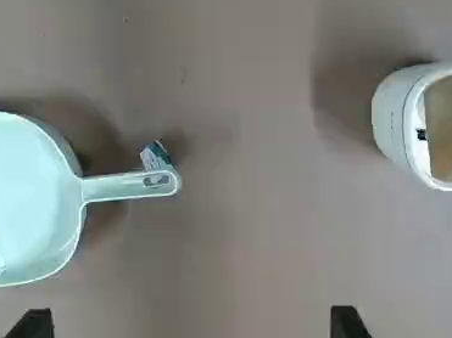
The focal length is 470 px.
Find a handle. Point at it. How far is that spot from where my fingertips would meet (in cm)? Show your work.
Where the fingertips would meet: at (196, 310), depth ~ 15.6 cm
Handle: at (156, 182), depth ~ 53.8 cm
Ahead = object depth - fingertip depth = 53.8 - 15.6 = 38.2 cm
Right of the fingertips ~ -6.6 cm
Down from the fingertips ~ -1.2 cm
Distance = sqrt(ahead**2 + right**2 + down**2) = sqrt(38.2**2 + (-6.6)**2 + (-1.2)**2) = 38.8 cm
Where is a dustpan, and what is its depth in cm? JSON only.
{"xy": [29, 192], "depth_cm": 61.6}
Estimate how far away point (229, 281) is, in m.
0.64
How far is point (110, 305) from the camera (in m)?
0.65
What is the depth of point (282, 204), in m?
0.62
